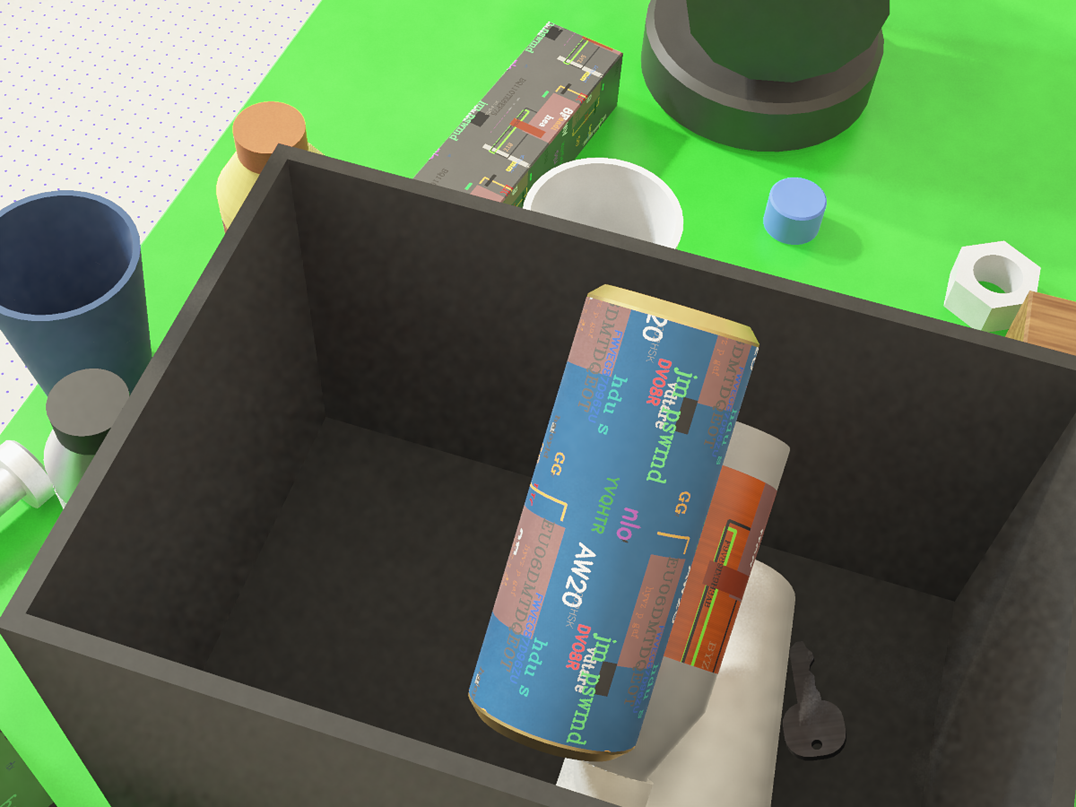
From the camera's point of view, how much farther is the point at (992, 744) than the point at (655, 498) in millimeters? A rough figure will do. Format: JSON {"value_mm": 70}
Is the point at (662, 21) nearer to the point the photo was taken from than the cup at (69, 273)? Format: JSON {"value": false}
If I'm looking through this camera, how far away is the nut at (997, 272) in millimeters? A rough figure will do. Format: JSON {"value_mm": 702}
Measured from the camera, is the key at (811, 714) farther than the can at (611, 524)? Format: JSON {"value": true}
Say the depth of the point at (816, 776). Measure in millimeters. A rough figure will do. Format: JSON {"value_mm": 560}
